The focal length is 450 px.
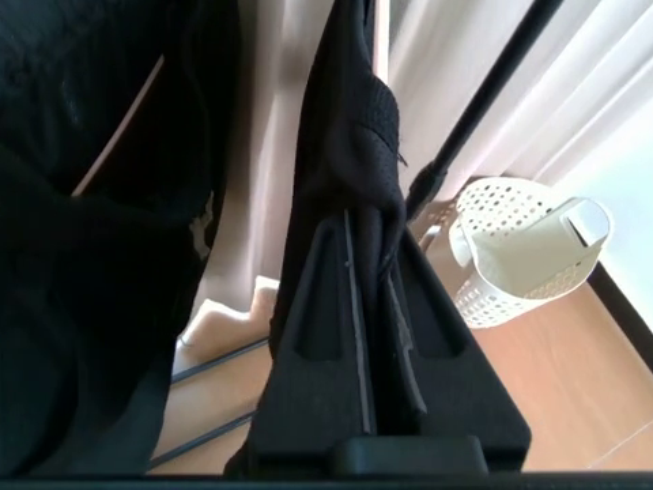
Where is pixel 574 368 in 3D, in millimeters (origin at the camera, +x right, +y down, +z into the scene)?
(775, 384, 1370)

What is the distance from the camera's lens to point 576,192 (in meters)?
1.490

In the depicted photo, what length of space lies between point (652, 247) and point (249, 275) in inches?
46.68

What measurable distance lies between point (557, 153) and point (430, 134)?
25.65 inches

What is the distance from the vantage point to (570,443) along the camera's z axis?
1.254 meters

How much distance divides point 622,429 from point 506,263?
58.7cm

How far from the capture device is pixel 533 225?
1356mm

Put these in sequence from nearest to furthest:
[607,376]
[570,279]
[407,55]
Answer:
[407,55] → [570,279] → [607,376]

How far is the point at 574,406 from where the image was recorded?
4.296 feet

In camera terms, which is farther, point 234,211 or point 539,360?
point 539,360

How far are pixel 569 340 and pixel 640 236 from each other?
386 millimetres

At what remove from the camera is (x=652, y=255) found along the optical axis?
1317 millimetres

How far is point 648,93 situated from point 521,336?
0.764 m

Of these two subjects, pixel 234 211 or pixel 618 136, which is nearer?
pixel 234 211

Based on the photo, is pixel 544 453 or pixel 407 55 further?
pixel 544 453

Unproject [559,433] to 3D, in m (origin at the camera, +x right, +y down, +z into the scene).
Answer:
(0.671, 0.542, 1.261)

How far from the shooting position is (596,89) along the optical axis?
1.005 metres

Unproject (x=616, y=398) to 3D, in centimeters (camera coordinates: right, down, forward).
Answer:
(89.4, 47.1, 134.8)

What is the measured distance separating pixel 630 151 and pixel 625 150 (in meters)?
0.015

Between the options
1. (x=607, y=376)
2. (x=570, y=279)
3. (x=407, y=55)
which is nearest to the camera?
(x=407, y=55)

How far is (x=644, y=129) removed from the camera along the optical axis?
123.7cm

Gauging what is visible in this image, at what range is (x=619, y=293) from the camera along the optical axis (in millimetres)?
1444

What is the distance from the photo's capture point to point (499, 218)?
55.03 inches
